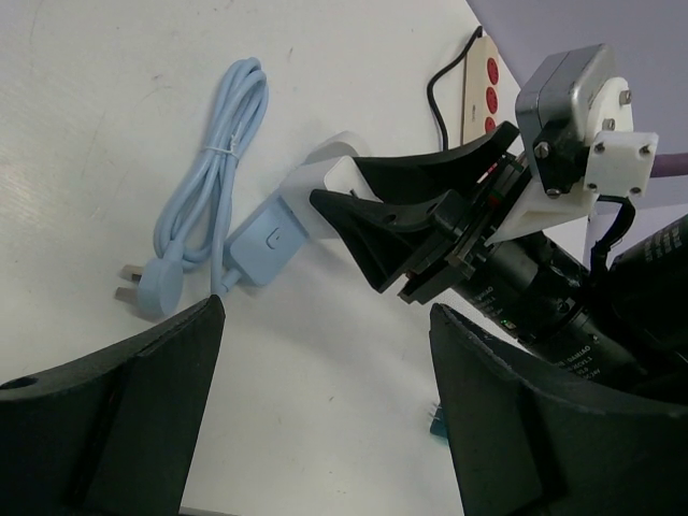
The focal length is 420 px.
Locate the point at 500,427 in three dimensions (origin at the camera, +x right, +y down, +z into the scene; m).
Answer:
(0.031, 0.033, 0.083)

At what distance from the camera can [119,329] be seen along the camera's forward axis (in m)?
0.28

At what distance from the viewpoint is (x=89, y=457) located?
0.07 meters

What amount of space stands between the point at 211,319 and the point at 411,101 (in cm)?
44.6

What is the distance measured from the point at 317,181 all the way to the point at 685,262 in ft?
0.65

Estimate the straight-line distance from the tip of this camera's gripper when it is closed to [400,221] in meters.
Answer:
0.09

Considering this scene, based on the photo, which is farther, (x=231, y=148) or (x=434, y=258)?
(x=231, y=148)

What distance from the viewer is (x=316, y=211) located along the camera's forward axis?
29.9 centimetres

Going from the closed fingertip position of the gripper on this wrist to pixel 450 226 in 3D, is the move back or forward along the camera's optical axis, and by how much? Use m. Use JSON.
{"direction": "forward", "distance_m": 0.039}

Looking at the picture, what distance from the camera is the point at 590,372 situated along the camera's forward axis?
21.8cm

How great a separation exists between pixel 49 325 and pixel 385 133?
36.4 centimetres

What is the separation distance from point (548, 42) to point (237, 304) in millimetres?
618

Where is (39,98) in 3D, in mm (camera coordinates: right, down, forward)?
(-188, -101, 258)

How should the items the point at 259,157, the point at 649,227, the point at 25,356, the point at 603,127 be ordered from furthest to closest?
1. the point at 649,227
2. the point at 259,157
3. the point at 25,356
4. the point at 603,127

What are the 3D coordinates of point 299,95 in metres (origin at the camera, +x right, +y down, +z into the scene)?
(-0.040, -0.156, 0.395)

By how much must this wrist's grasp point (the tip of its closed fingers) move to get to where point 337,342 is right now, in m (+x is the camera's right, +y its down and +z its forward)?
(0.001, 0.061, 0.258)

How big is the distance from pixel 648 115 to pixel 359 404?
67.8 cm

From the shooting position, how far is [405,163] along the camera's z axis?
10.35 inches

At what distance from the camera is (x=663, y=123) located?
692mm

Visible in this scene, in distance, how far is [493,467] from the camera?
87 millimetres

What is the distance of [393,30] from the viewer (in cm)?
49.4

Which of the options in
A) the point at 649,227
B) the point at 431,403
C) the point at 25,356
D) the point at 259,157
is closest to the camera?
the point at 25,356

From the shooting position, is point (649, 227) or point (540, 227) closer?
point (540, 227)

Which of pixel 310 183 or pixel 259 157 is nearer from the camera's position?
pixel 310 183

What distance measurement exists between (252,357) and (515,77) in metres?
0.65

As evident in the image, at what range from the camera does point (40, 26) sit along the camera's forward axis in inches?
10.26

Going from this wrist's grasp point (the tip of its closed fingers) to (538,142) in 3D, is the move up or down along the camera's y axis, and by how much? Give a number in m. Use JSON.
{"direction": "up", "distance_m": 0.062}
